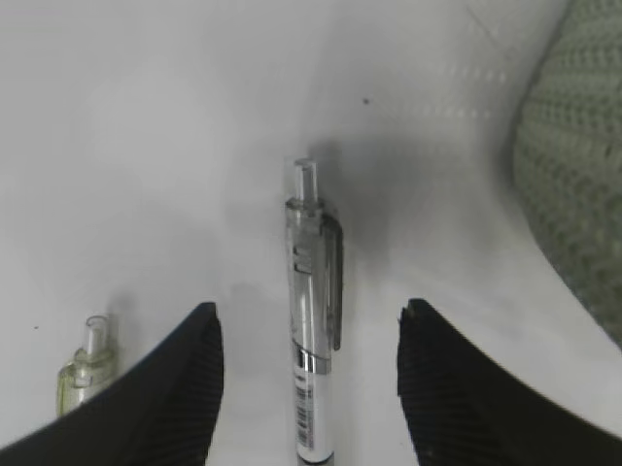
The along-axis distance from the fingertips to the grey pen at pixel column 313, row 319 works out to 1.1 cm.
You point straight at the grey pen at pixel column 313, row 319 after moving 0.2 cm right and 1.0 cm down.
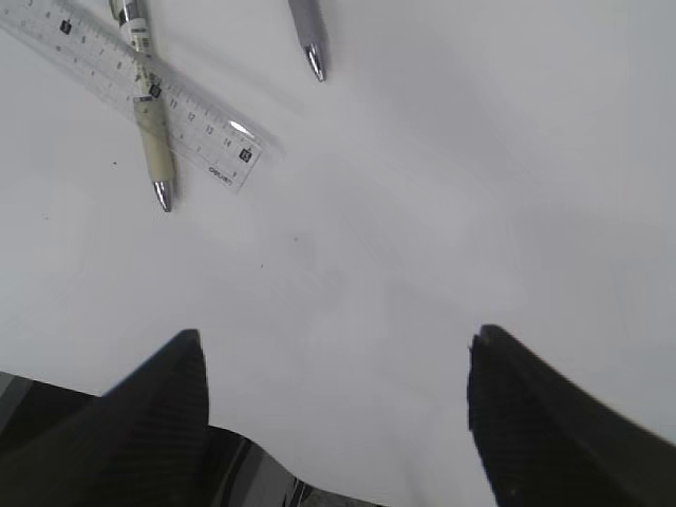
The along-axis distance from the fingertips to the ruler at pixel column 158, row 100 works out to 14.5 cm.
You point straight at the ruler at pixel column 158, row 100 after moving 7.8 cm left and 3.0 cm up.
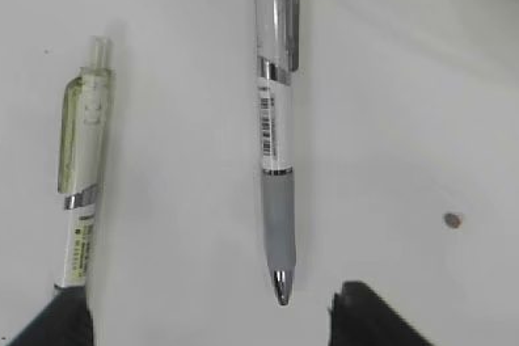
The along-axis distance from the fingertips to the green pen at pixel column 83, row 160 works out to 11.4 cm.
